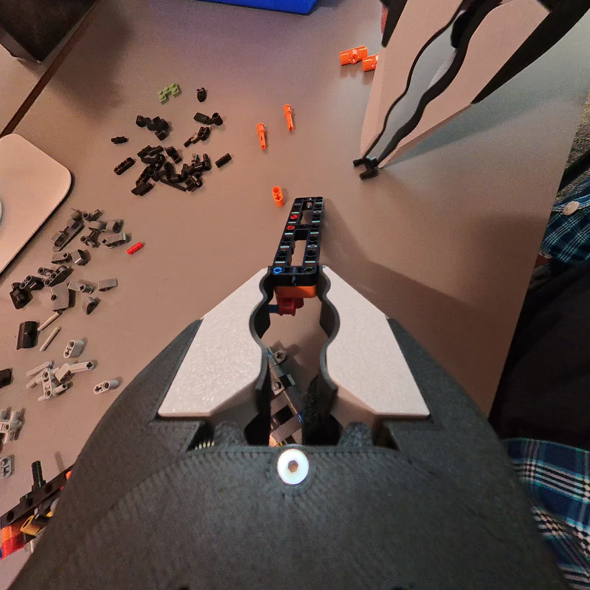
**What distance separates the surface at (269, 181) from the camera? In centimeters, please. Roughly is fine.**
22 centimeters

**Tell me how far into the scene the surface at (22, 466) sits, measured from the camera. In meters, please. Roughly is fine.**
0.20 meters

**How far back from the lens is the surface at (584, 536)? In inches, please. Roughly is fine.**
4 inches

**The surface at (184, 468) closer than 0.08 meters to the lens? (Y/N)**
Y

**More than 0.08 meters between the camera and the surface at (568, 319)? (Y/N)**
Y

